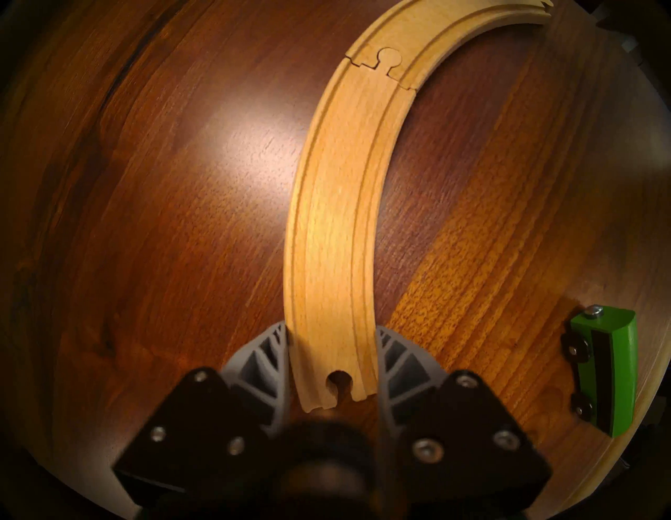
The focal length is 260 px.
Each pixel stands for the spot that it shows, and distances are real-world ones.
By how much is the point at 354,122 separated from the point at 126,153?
131 mm

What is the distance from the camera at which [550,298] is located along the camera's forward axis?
122 mm

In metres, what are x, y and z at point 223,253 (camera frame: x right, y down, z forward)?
(-0.056, -0.004, 0.126)

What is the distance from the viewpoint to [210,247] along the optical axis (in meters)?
0.13

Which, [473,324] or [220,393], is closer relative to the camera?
[220,393]

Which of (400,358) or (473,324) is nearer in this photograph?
(400,358)

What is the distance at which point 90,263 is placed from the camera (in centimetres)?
12.8

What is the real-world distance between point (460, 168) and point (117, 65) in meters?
0.23

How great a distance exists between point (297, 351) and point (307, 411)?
3.1cm

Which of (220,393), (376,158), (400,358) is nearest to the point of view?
(220,393)

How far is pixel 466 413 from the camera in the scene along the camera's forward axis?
62 mm

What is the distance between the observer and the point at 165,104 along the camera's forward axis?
127 mm

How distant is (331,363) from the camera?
117 mm

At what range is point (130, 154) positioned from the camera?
5.00 inches

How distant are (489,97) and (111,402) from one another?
286 millimetres

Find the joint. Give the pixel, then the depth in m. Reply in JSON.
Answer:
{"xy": [387, 64], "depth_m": 0.112}

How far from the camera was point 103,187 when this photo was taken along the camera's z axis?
12.7 cm

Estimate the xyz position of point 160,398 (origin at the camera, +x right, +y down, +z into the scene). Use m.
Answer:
(-0.098, 0.077, 0.127)
